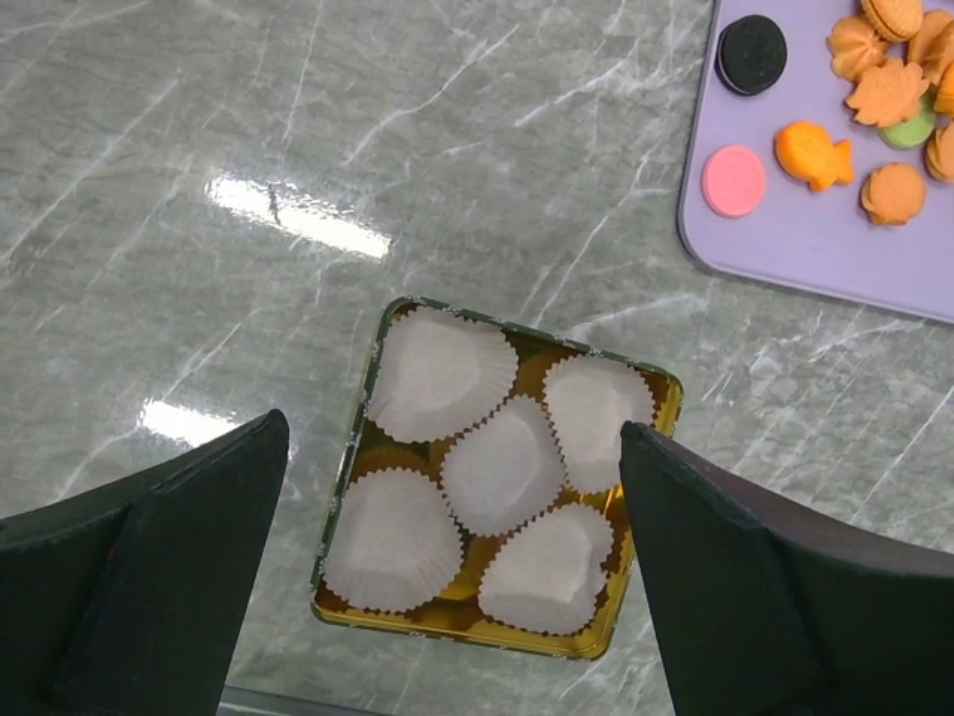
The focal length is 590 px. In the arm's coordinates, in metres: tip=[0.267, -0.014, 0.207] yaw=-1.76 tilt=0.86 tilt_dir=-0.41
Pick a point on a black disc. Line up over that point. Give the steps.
Black disc: at (753, 51)
Spot straight below the gripper: (387, 379)
Gap right in the image ≈ 0.225 m
Gap up in the image ≈ 0.202 m
Image right, in the arm's axes = (cos(yaw), sin(yaw)) = (cos(-1.76), sin(-1.76)) = (-0.188, -0.982)
Image up, in the arm's axes = (-sin(yaw), cos(yaw)) = (0.982, -0.188)
Move = gap right × image right + gap up × image up = 0.225 × (-0.188, -0.982) + 0.202 × (0.982, -0.188) = (0.156, -0.259) m
Target = tip + move = (0.267, -0.014) + (0.156, -0.259) = (0.423, -0.273) m
Distance to move = √(0.156² + (-0.259)²) = 0.302 m
Lined up before the move (within 0.02 m)? 0.302 ≥ 0.02, so no
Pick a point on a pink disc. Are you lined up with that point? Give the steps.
Pink disc: at (734, 172)
Spot straight below the gripper: (387, 379)
Gap right in the image ≈ 0.220 m
Gap up in the image ≈ 0.130 m
Image right, in the arm's axes = (cos(yaw), sin(yaw)) = (cos(-1.76), sin(-1.76)) = (-0.188, -0.982)
Image up, in the arm's axes = (-sin(yaw), cos(yaw)) = (0.982, -0.188)
Move = gap right × image right + gap up × image up = 0.220 × (-0.188, -0.982) + 0.130 × (0.982, -0.188) = (0.086, -0.240) m
Target = tip + move = (0.267, -0.014) + (0.086, -0.240) = (0.353, -0.254) m
Distance to move = √(0.086² + (-0.240)²) = 0.255 m
Lined up (within 0.02 m)? 0.255 ≥ 0.02, so no
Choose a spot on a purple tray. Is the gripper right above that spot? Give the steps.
Purple tray: at (813, 242)
Spot straight below the gripper: (387, 379)
Gap right in the image ≈ 0.288 m
Gap up in the image ≈ 0.090 m
Image right, in the arm's axes = (cos(yaw), sin(yaw)) = (cos(-1.76), sin(-1.76)) = (-0.188, -0.982)
Image up, in the arm's axes = (-sin(yaw), cos(yaw)) = (0.982, -0.188)
Move = gap right × image right + gap up × image up = 0.288 × (-0.188, -0.982) + 0.090 × (0.982, -0.188) = (0.034, -0.300) m
Target = tip + move = (0.267, -0.014) + (0.034, -0.300) = (0.301, -0.314) m
Distance to move = √(0.034² + (-0.300)²) = 0.302 m
Lined up (within 0.02 m)? 0.302 ≥ 0.02, so no
